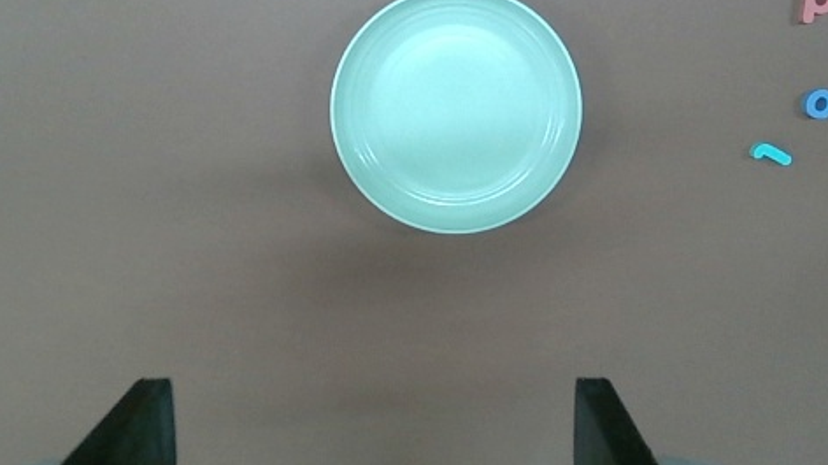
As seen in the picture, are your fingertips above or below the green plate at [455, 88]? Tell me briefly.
In the picture, the fingertips are below the green plate at [455, 88].
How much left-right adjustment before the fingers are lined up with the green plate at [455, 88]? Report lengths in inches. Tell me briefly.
1.5in to the right, approximately.
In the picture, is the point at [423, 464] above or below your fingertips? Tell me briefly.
The point at [423, 464] appears below the fingertips in the picture.
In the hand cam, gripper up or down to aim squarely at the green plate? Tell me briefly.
Go up.
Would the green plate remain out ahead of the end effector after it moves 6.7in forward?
yes
